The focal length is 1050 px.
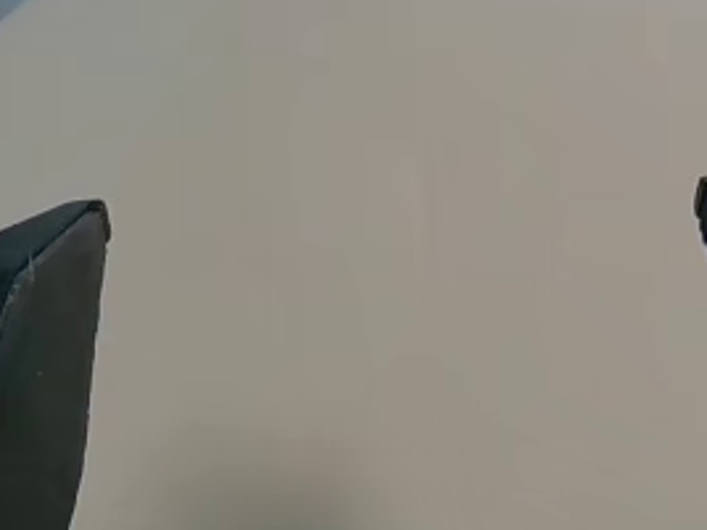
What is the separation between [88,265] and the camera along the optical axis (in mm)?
114

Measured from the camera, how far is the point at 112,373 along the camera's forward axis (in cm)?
26.9

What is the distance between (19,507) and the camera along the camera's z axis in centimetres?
9.1

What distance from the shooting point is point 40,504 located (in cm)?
9.6
